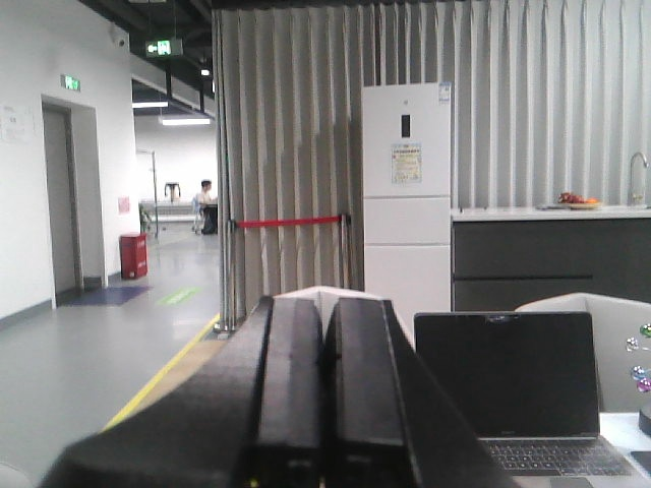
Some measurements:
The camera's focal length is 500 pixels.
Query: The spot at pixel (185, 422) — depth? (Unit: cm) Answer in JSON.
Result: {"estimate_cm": 7.2}
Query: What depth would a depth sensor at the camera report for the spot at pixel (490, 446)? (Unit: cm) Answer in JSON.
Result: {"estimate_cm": 81.5}
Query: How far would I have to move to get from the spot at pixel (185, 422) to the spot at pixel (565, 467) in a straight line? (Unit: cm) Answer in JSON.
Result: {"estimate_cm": 84.6}
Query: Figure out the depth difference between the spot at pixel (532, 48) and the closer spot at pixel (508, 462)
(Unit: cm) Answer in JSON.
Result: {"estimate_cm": 323.2}
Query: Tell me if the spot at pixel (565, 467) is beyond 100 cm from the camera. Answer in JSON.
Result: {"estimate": false}
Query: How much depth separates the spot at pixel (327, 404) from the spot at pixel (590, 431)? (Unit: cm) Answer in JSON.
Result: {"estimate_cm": 76.0}
